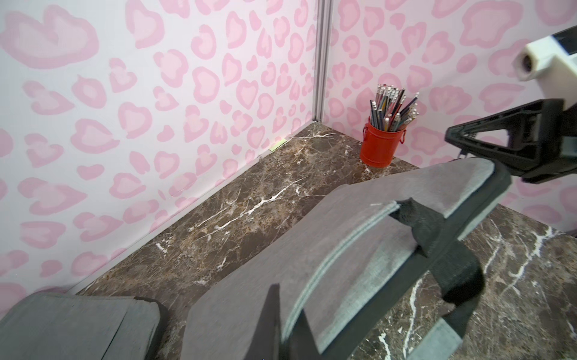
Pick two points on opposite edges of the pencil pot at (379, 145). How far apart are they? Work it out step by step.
True size ≈ 8.8 cm
Edge pixels: (362, 143), (395, 149)
Apparent size = sqrt((395 - 362)^2 + (149 - 143)^2) = 34 px
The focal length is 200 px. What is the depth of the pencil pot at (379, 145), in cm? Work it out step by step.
Distance = focal length * true size / apparent size = 200 * 8.8 / 34 = 51.8 cm
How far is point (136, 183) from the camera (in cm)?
44.1
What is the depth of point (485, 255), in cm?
41.2
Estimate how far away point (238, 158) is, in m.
0.624
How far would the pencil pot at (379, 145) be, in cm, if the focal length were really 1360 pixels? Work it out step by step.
Distance = focal length * true size / apparent size = 1360 * 8.8 / 34 = 352.0 cm
